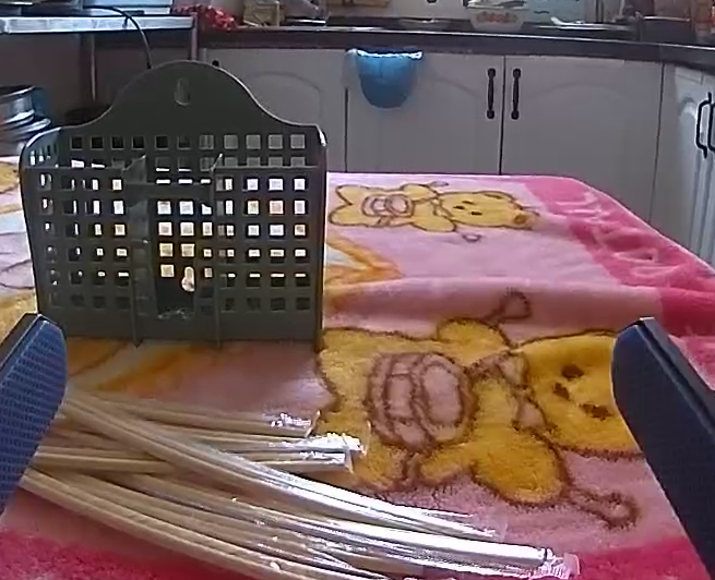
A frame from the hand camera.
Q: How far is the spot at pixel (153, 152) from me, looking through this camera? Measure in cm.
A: The camera sees the spot at pixel (153, 152) at a depth of 41.7 centimetres.
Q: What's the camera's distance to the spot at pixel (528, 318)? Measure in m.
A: The spot at pixel (528, 318) sits 0.433 metres from the camera.
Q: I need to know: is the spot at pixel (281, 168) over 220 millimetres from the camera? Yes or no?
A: yes
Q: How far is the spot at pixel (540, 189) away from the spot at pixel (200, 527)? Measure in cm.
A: The direct distance between the spot at pixel (540, 189) and the spot at pixel (200, 527) works out to 64.2 centimetres.
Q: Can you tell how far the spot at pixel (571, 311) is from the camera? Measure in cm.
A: From where the picture was taken, the spot at pixel (571, 311) is about 43.1 centimetres away.
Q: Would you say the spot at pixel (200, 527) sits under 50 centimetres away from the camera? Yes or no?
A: yes
